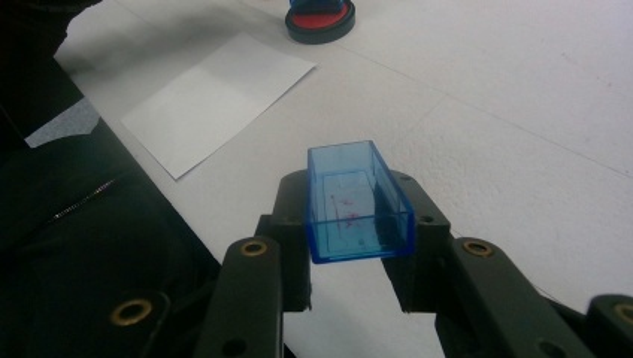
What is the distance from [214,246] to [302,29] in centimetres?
21.5

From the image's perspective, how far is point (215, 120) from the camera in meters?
0.270

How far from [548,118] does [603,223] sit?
0.078 metres

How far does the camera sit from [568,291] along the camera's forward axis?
0.159 meters

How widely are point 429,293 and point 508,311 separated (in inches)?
1.03

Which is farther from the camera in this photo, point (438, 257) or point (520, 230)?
point (520, 230)

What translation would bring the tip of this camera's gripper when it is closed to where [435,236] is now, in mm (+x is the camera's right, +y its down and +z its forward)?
(18, 7, -38)

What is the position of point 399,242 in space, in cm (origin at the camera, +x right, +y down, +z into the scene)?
(1.9, 1.5, 7.6)

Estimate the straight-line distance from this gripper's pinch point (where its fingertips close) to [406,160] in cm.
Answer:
11.8

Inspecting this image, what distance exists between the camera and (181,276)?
213 millimetres

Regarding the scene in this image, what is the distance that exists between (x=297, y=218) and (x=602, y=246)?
0.584 feet

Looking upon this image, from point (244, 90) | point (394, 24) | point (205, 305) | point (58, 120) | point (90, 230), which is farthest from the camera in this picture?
point (58, 120)

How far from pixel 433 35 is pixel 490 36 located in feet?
0.151

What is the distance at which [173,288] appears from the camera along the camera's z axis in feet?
0.690

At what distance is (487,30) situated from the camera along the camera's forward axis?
279 mm

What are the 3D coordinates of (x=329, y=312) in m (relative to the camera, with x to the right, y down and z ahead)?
(0.007, 0.071, 0.172)

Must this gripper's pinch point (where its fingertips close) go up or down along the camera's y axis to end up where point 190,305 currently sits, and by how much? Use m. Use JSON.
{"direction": "down", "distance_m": 0.018}

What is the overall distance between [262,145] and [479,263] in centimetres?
19.9

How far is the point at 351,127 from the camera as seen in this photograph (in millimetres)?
241

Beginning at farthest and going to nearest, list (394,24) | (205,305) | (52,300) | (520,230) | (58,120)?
(58,120) → (394,24) → (52,300) → (520,230) → (205,305)

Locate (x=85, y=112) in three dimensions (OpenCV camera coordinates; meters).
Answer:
(-0.840, -0.240, 1.175)

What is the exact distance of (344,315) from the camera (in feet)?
0.557

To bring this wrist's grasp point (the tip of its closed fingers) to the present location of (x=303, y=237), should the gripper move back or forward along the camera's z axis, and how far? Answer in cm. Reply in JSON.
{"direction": "back", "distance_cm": 3.4}

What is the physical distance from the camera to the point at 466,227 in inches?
7.28

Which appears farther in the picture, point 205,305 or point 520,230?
point 520,230

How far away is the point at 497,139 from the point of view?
0.215 metres

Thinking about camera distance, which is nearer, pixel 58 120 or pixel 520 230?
pixel 520 230
